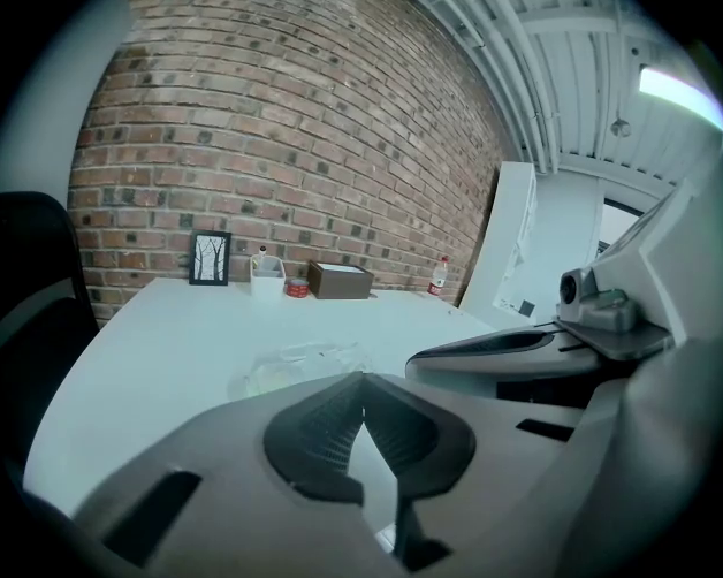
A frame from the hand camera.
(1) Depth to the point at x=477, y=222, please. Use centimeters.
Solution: 115.0 cm.
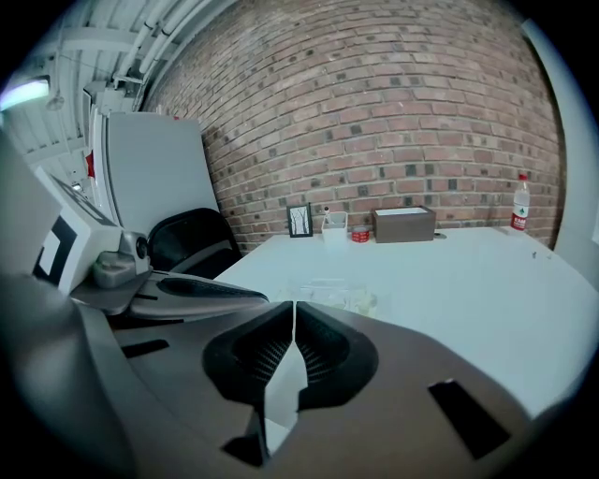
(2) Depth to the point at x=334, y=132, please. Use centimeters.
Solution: 46.0 cm.
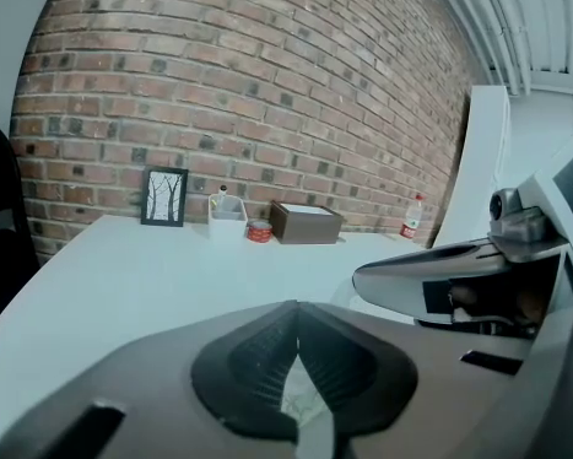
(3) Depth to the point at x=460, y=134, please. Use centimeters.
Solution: 93.1 cm.
